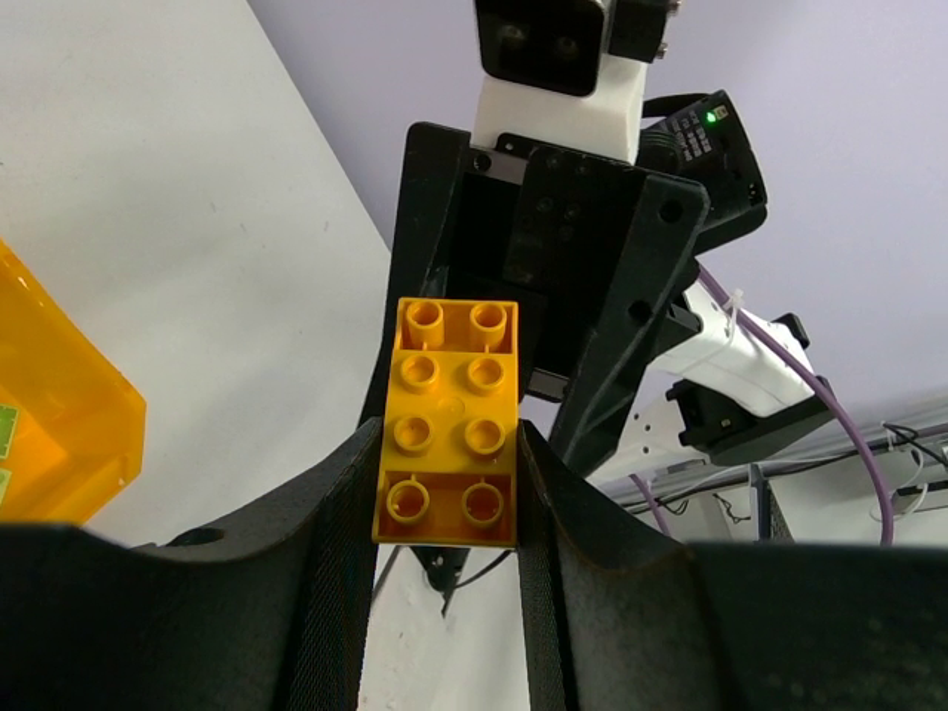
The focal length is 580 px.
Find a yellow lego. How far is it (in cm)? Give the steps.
Pixel: (452, 422)
Edge pixels: (444, 545), (450, 300)
Apparent span = √((450 - 444)² + (545 - 300)²) = 245 px
Actual span ≈ 6.0 cm
Distance from the camera = focal length × actual span / apparent span = 580 × 6.0 / 245 = 14.2 cm
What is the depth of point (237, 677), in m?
0.061
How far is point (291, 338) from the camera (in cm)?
61.0
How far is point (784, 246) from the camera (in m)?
0.786
